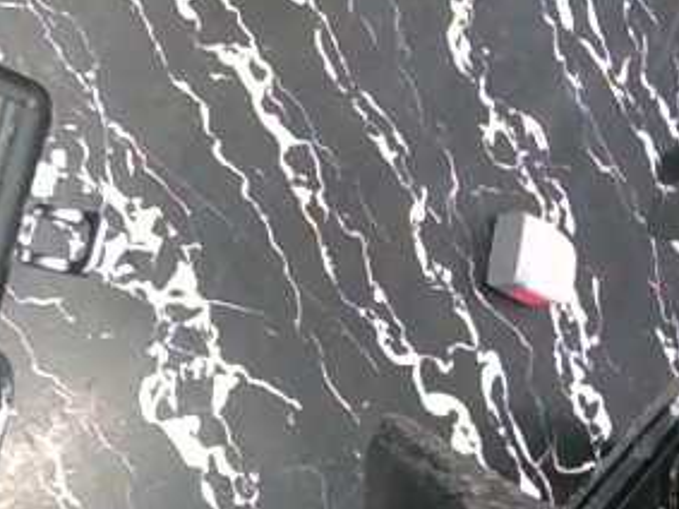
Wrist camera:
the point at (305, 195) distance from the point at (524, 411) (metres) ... 0.193
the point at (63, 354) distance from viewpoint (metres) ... 0.428
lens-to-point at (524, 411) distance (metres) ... 0.623
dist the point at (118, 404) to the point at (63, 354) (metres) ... 0.035
